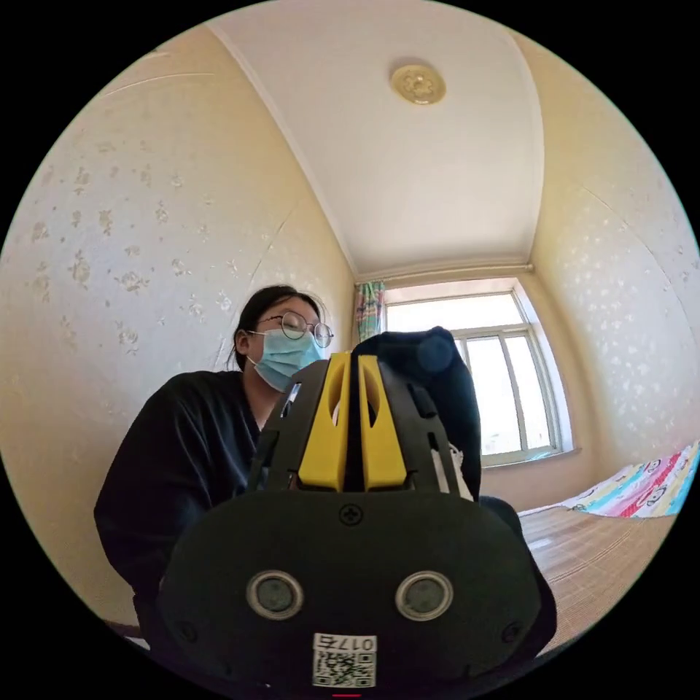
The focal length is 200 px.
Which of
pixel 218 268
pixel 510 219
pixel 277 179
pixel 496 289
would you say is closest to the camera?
pixel 218 268

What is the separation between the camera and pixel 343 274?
7.154ft

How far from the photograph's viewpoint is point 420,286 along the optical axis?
2.32 m

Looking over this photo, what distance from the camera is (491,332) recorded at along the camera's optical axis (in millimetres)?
2003

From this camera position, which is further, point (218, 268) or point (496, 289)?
point (496, 289)

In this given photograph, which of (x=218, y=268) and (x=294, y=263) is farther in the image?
(x=294, y=263)

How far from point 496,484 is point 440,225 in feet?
8.49

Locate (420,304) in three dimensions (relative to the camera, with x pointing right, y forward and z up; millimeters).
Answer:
(899, 2511, 679)

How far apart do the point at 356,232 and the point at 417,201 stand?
748 millimetres

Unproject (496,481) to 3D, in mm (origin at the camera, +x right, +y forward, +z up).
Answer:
(1226, 1275, -1053)

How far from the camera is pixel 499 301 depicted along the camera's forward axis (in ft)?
7.01

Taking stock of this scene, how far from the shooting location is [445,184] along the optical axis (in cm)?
142.8

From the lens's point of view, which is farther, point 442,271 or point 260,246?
point 442,271

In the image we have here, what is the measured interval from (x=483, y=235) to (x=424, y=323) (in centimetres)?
130.5

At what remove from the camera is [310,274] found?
4.879 ft

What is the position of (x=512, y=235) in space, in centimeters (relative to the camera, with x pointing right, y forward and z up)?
(190.8, 169.3, 143.2)

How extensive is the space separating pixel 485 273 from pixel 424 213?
104.7 cm

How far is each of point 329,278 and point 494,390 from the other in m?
1.98

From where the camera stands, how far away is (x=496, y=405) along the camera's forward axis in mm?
1710

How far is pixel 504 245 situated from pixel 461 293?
2.775ft

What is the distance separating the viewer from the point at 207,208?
62.6 cm

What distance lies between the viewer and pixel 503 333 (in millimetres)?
1953

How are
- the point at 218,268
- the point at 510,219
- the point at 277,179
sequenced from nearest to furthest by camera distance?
the point at 218,268 < the point at 277,179 < the point at 510,219
